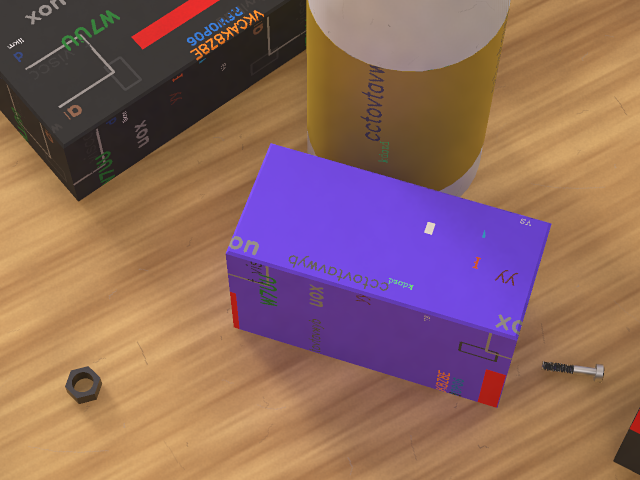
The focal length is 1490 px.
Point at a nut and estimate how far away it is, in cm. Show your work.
Pixel: (79, 376)
Opposite edges: (66, 389), (100, 380)
Size in the image = √((100 − 66)² + (389 − 380)²) = 35 px
True size ≈ 1.1 cm
Distance from the camera = focal length × true size / size in the image = 1490 × 1.1 / 35 = 46.8 cm
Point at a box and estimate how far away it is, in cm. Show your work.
Pixel: (383, 273)
Opposite edges: (235, 230), (524, 315)
Size in the image = √((524 − 235)² + (315 − 230)²) = 301 px
True size ≈ 8.6 cm
Distance from the camera = focal length × true size / size in the image = 1490 × 8.6 / 301 = 42.6 cm
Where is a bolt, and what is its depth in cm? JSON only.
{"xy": [576, 369], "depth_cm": 46.4}
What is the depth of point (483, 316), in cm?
42.0
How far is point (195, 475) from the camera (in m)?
0.452
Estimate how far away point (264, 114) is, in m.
0.513
